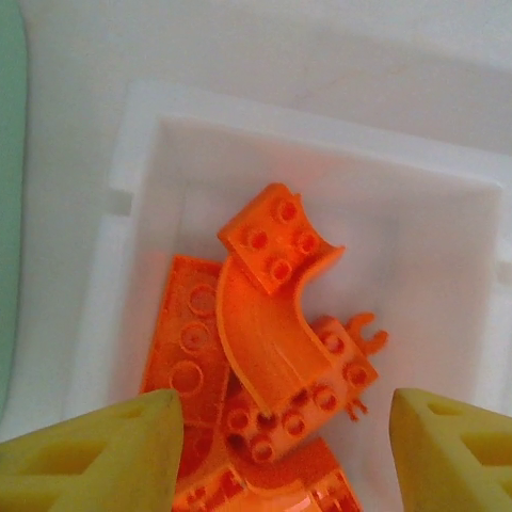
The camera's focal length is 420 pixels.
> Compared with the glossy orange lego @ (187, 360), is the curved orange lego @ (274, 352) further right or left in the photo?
Right.
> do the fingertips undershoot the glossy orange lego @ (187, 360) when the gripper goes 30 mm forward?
Yes.
